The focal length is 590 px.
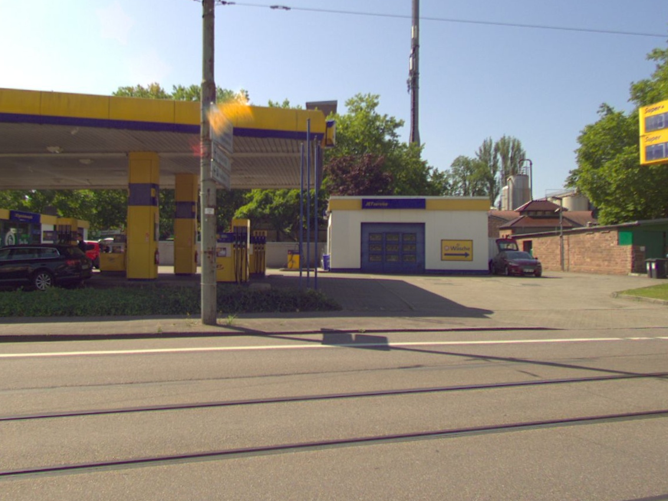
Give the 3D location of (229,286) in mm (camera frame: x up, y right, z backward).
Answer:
(-900, -2732, -15142)

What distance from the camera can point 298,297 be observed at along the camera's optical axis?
48.4 feet

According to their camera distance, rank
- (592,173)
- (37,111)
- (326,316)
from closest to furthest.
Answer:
(326,316) → (37,111) → (592,173)

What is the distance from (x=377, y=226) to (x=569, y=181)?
19.2 m

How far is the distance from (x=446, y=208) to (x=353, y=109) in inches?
1077

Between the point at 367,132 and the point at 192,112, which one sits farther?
the point at 367,132

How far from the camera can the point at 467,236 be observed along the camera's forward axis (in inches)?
1415

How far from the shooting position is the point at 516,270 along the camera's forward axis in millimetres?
34660

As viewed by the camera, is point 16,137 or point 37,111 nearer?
point 37,111

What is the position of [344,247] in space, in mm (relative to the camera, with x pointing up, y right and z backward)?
(205, 565, -35721)

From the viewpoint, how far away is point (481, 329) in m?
12.3

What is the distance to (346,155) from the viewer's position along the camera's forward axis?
56.8 metres

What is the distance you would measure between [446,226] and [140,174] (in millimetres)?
20832

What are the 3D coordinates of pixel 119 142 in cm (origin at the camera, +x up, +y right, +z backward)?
(343, -701, -1841)

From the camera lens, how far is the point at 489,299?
19667 mm

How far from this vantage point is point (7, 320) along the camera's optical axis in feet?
37.5

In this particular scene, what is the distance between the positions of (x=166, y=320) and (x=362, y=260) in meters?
24.7

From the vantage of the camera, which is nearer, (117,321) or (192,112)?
(117,321)

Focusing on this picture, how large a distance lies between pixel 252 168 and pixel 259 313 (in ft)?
41.6

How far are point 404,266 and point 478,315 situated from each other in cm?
2122

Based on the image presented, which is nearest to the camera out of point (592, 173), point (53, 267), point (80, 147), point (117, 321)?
point (117, 321)

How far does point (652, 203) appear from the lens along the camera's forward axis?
52330mm

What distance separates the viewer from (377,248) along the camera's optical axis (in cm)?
4367
